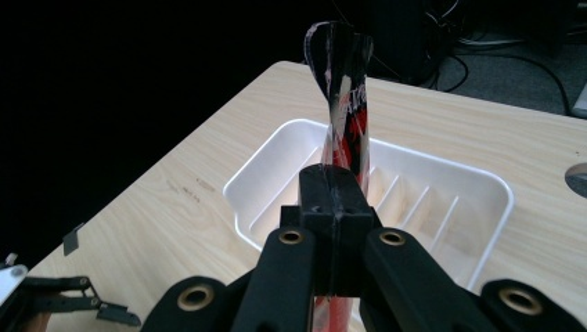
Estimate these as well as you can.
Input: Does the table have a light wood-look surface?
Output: Yes, it does.
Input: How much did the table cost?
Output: Can't tell from the photo.
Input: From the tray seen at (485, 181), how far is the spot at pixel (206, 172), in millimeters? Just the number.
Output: 383
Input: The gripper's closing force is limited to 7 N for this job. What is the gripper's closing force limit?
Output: 7 N
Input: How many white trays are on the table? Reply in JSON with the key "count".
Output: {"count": 1}
